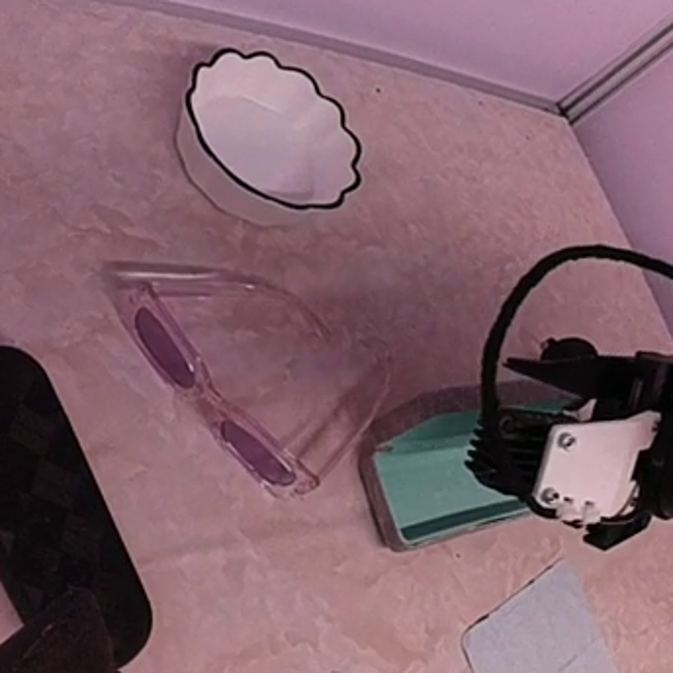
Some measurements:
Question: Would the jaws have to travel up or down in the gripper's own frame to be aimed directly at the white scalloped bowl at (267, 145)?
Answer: down

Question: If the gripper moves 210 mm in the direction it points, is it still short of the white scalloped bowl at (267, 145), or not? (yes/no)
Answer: yes

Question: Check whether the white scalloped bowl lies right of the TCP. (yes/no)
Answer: no

